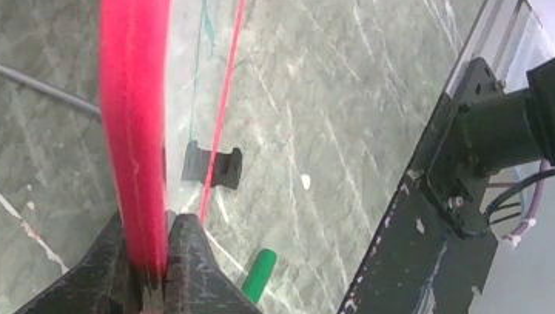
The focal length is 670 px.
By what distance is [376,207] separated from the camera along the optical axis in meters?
0.51

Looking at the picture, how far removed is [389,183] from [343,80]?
0.09 meters

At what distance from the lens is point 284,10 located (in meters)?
0.49

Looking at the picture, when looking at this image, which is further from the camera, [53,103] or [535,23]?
[535,23]

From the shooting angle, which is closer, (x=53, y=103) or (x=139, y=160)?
(x=139, y=160)

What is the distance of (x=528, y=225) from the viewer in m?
0.65

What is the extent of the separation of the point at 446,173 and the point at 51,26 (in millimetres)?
365

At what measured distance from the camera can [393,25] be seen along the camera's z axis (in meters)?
0.60

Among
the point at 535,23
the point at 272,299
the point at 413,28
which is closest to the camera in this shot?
the point at 272,299

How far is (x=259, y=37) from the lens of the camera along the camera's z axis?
0.46 meters

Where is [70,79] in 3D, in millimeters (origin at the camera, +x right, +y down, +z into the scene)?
(-109, -41, 338)

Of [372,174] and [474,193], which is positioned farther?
[474,193]

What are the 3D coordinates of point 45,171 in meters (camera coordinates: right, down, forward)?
(-0.114, 0.007, 0.316)

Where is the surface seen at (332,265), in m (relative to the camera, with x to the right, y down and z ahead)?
(0.035, 0.073, 0.457)

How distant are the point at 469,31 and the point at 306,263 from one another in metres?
0.38

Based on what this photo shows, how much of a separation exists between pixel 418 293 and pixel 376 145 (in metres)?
0.12

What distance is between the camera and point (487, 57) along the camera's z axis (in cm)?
72.2

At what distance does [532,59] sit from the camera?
2.647 ft

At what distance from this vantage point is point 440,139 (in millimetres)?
594

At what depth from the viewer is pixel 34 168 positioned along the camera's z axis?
0.31 metres

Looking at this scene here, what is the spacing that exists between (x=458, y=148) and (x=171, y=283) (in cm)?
53.1

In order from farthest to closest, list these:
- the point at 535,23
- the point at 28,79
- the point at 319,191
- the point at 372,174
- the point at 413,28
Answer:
the point at 535,23 > the point at 413,28 > the point at 372,174 > the point at 319,191 > the point at 28,79

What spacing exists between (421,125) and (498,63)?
19.5 centimetres
